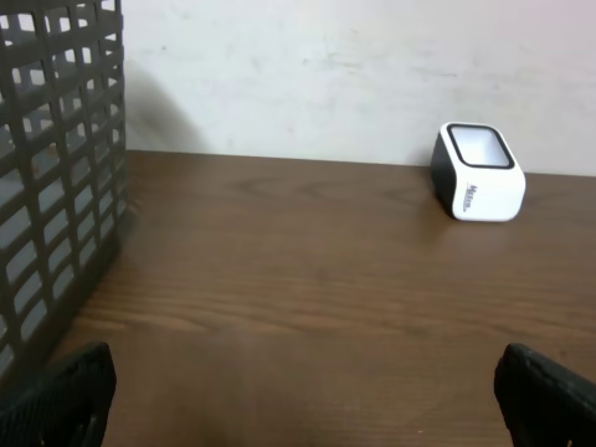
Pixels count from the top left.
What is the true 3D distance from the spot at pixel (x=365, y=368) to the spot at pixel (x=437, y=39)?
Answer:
17.5 inches
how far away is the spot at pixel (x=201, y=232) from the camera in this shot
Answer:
17.1 inches
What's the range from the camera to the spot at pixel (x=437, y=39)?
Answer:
20.9 inches
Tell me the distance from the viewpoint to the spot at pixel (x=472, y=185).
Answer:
18.4 inches
